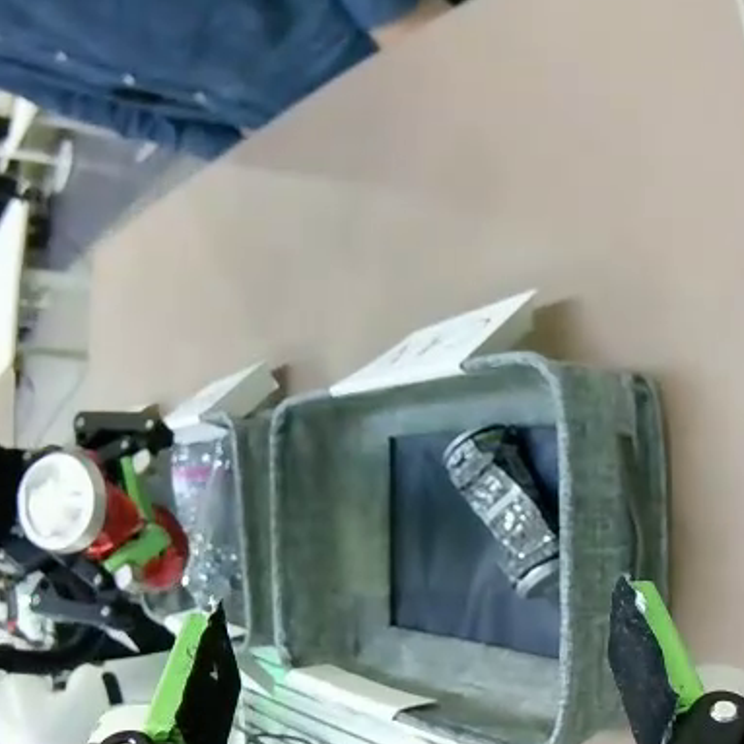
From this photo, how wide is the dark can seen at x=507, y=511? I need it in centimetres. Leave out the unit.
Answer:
4.1
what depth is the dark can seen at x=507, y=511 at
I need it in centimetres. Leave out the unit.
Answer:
45.0
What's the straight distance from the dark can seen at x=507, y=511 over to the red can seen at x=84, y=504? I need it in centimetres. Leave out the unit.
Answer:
25.7
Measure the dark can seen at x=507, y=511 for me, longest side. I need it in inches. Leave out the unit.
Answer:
4.6
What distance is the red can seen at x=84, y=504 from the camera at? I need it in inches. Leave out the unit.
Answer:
13.5
